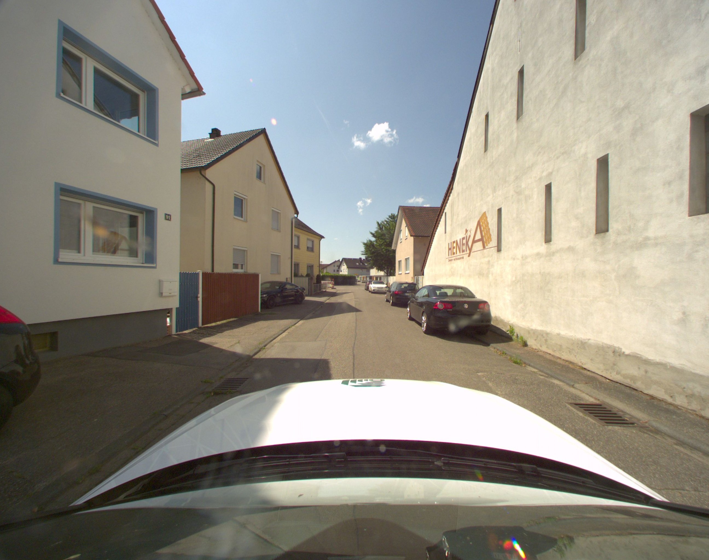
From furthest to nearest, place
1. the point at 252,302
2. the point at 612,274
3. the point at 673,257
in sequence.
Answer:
1. the point at 252,302
2. the point at 612,274
3. the point at 673,257

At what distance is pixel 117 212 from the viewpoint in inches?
233

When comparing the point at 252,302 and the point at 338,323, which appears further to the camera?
the point at 252,302

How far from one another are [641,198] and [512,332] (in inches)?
154

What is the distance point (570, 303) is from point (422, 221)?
19160mm

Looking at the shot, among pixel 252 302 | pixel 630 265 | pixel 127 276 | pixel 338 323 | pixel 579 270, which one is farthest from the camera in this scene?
pixel 252 302

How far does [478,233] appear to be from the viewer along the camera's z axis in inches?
353

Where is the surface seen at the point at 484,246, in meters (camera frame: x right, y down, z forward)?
(3.98, -1.00, 8.47)

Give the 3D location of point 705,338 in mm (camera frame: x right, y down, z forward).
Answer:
(3946, 680, 3026)

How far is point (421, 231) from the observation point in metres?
21.9

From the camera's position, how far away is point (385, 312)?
1203 cm

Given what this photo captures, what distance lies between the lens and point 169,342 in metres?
6.21

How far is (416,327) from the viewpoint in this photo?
27.8ft

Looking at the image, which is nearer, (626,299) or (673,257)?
(673,257)

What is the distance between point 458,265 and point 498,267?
3130 mm

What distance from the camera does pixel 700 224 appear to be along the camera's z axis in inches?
121

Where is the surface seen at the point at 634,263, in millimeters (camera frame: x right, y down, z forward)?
(3953, -214, 3807)

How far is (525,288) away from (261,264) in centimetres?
1420

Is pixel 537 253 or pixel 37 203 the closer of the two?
pixel 37 203

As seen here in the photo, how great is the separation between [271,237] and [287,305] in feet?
16.9

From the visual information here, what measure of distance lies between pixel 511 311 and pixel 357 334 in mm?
4095

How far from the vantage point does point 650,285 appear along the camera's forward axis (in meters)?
3.62

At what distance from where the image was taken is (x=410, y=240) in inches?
908
